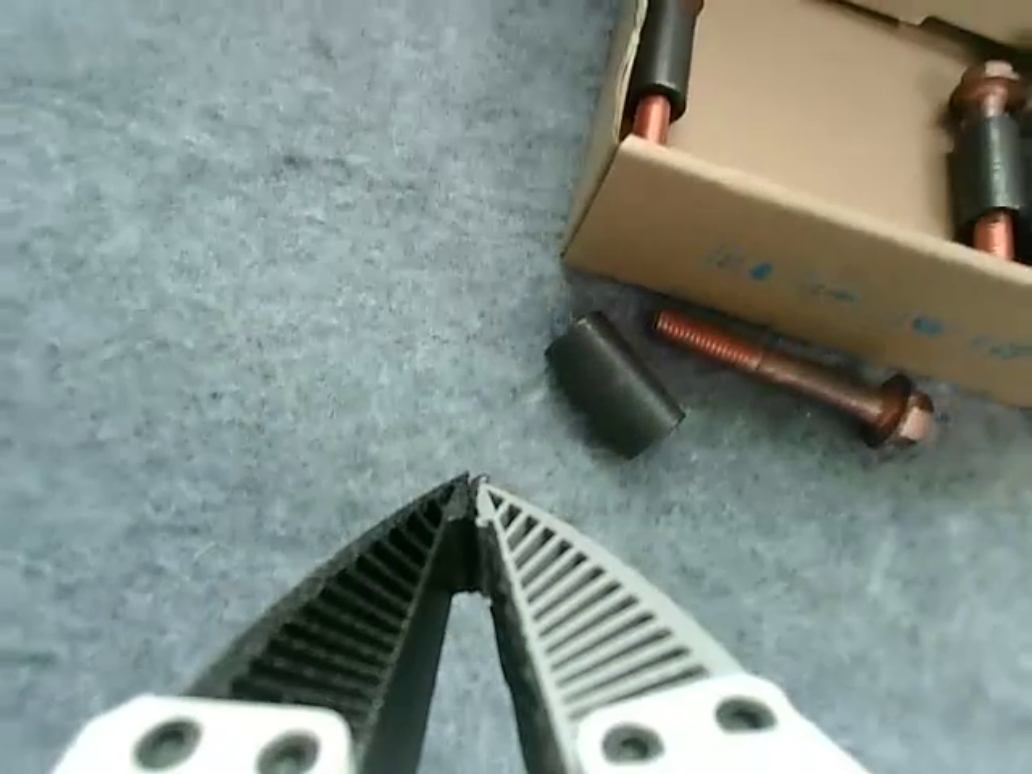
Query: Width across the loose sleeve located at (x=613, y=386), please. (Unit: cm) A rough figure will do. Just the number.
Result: 2
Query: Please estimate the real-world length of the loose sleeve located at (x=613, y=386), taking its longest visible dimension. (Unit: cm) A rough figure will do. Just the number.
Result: 3
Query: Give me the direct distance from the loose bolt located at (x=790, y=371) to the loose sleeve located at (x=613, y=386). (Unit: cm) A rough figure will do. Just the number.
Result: 5
